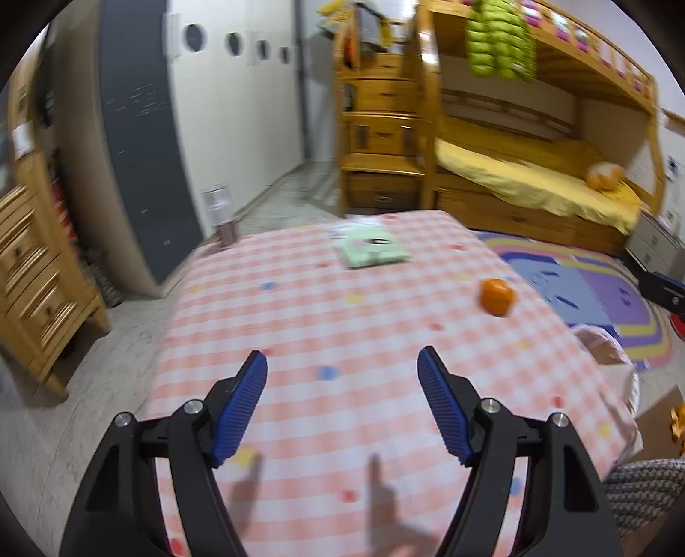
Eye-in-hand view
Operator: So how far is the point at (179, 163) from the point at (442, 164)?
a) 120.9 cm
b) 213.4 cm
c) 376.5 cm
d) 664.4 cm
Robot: a
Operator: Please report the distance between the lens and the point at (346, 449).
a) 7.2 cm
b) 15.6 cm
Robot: b
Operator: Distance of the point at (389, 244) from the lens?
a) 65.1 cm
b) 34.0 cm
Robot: b
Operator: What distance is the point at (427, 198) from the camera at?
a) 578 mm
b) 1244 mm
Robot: b
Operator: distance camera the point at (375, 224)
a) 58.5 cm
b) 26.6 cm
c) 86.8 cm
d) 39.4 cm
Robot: d
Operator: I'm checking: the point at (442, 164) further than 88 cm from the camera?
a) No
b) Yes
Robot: b
